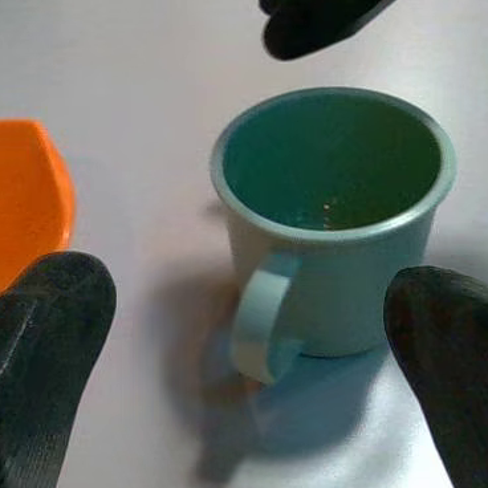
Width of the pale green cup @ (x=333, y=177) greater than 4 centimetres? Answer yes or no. yes
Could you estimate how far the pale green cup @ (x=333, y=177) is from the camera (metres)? About 0.234 metres from the camera.
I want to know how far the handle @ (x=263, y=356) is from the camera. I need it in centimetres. It's roughly 17.9 centimetres from the lens.
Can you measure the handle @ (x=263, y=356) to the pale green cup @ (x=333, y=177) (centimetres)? Approximately 9.3 centimetres.
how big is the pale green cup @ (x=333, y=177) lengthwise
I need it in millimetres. Roughly 106 millimetres.
